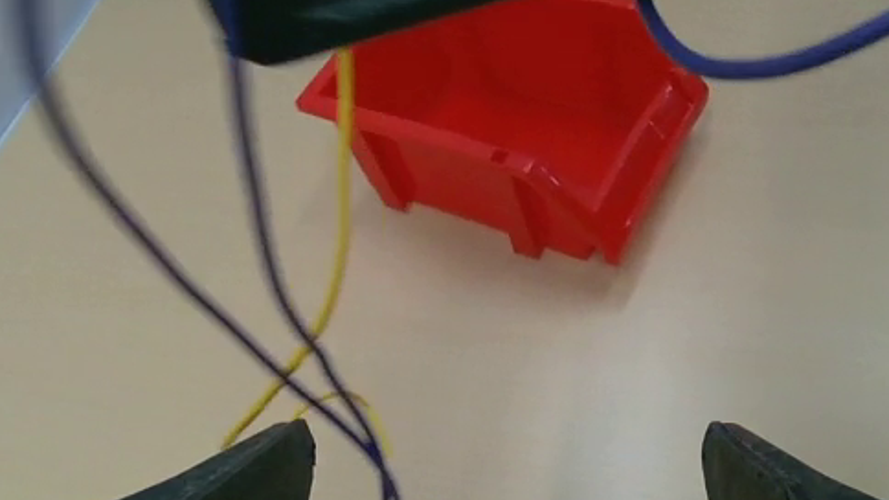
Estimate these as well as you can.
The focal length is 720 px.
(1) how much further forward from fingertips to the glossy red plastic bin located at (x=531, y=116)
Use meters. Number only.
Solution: 0.304
